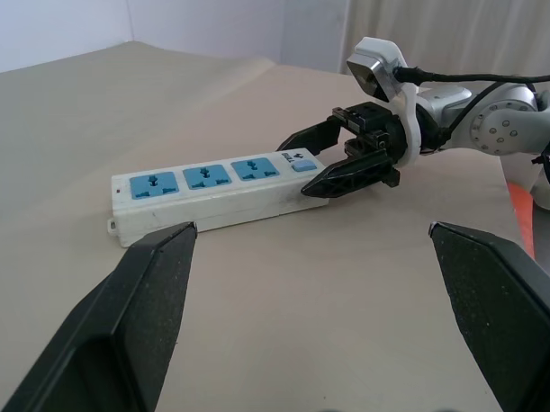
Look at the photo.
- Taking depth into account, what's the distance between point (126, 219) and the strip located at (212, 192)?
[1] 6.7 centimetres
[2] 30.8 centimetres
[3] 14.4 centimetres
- 1
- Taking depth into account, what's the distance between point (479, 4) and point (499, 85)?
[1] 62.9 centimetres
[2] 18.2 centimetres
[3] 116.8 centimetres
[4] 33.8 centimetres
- 3
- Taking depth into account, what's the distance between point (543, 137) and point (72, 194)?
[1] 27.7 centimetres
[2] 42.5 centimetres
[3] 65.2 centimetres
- 2
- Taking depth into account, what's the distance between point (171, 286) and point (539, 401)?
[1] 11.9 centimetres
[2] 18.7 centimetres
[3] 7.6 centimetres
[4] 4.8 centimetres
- 3
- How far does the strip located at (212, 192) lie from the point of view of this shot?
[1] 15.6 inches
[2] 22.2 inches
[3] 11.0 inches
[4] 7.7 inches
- 3
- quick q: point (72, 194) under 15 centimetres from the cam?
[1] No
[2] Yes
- 1
